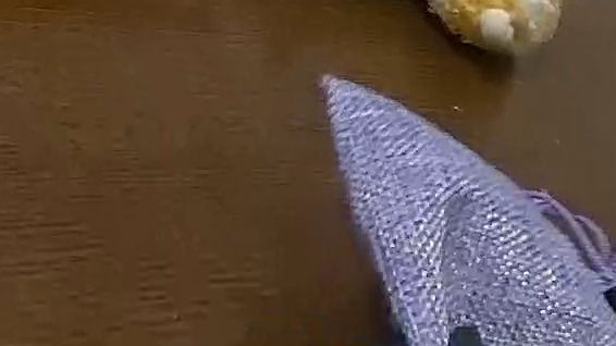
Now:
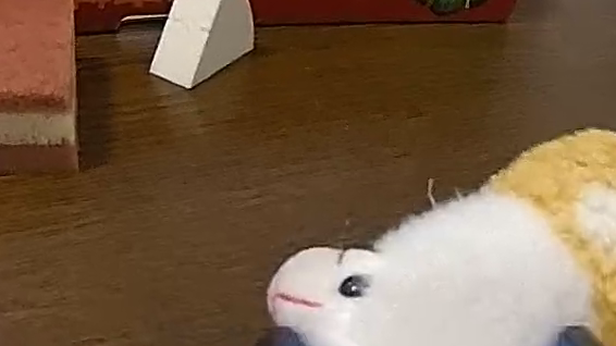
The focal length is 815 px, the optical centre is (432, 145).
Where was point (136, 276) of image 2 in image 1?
[116, 81]
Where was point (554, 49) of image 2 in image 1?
out of view
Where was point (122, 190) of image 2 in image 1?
[115, 10]
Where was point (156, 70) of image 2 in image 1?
out of view
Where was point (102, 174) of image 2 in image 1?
out of view
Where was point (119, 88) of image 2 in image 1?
out of view
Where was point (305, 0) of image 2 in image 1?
out of view
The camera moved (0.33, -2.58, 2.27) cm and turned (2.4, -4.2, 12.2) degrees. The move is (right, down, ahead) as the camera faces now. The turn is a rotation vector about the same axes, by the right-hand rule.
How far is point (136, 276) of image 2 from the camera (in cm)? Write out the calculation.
Same point in image 1: (116, 81)
Lens distortion: too large to triangulate
Depth by eye ~ 20.4 cm
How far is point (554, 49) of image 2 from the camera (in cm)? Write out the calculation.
Same point in image 1: out of view, so can't triangulate
Depth by eye ~ 38.3 cm
